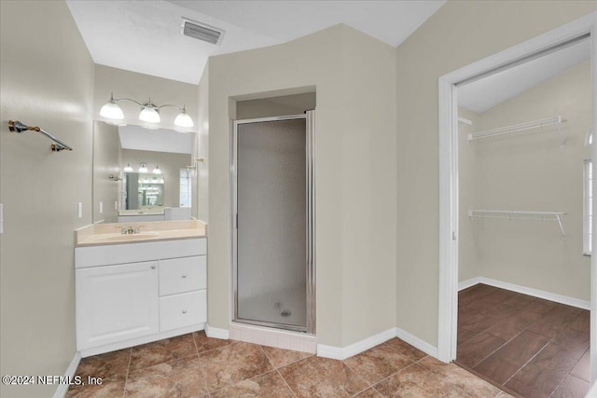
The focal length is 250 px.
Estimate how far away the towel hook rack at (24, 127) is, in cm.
107.3
